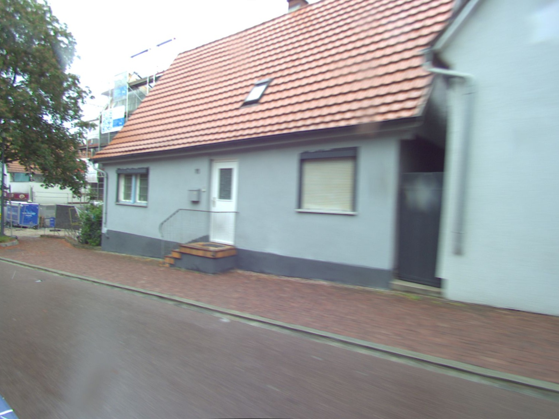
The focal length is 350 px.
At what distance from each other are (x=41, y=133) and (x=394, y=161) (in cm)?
1732

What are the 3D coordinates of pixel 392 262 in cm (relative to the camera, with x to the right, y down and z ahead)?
(187, 86, 596)

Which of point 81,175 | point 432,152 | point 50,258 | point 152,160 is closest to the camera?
point 432,152

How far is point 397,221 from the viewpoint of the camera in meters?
6.06

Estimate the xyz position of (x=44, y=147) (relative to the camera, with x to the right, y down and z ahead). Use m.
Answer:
(-10.60, -2.71, 14.95)

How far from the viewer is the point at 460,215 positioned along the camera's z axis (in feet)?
17.4

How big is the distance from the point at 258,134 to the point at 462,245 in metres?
4.34

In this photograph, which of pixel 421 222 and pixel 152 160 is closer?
pixel 421 222

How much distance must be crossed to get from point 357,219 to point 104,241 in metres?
9.50

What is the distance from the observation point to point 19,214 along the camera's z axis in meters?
28.0

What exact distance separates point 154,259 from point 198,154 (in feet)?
10.8

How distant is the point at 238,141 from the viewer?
25.2 ft

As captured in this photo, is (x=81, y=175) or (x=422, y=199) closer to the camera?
(x=422, y=199)

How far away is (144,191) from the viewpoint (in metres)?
10.7

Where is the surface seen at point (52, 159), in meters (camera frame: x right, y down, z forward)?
(-10.34, -2.24, 15.14)

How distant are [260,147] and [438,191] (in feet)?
12.1

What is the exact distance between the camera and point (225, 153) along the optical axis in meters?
8.29

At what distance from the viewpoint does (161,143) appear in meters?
10.0

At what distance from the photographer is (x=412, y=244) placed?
5924 mm

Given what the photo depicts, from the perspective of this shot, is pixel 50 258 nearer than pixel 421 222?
No

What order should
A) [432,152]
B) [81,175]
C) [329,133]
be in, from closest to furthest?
[329,133] < [432,152] < [81,175]

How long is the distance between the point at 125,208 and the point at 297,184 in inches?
263

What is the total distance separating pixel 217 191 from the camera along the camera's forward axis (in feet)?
28.4
